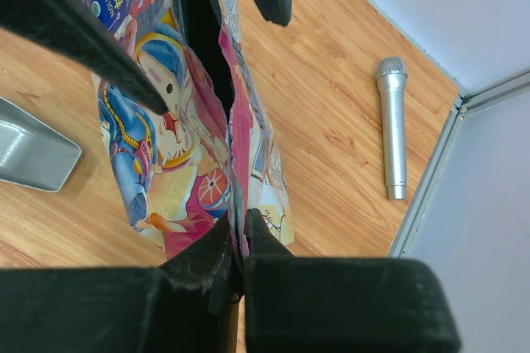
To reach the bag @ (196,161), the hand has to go left.
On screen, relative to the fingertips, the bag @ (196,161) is higher.
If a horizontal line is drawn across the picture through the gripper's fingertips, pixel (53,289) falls below it.
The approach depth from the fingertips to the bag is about 3.2 cm.
